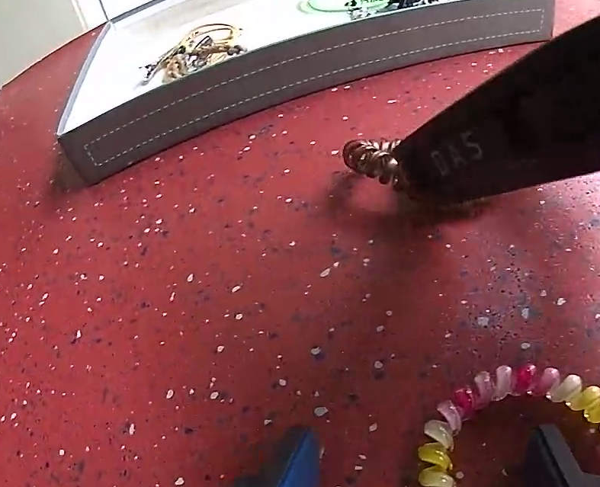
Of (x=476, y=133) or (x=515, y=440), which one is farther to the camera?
(x=515, y=440)

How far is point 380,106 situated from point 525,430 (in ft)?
0.554

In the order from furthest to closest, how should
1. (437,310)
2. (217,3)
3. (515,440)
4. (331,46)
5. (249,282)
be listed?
(217,3) → (331,46) → (249,282) → (437,310) → (515,440)

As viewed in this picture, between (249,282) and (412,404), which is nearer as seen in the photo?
(412,404)

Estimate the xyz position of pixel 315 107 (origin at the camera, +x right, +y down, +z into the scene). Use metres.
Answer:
(0.005, -0.070, 0.238)

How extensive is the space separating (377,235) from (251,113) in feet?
0.385

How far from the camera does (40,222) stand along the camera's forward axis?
248mm

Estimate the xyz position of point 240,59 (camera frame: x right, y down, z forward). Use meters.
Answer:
(-0.033, -0.091, 0.222)

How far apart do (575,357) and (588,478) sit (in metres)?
0.056

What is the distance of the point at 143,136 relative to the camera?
0.782ft

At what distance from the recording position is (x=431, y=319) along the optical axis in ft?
0.468

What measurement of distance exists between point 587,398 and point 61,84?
1.565 feet

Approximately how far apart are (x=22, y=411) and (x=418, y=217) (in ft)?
0.598

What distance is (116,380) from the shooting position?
0.162m

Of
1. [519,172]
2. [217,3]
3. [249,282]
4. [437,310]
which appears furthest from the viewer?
[217,3]

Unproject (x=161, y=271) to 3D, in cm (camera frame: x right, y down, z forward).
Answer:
(-5.8, 1.0, 19.0)

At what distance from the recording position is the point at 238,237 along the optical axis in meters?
0.189

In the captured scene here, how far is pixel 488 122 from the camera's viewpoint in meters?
0.070

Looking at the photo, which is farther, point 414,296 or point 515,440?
point 414,296

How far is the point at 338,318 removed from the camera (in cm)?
15.2

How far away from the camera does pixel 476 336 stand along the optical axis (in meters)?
0.135

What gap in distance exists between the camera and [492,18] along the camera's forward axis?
0.230 meters

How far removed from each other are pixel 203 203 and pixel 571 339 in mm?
159
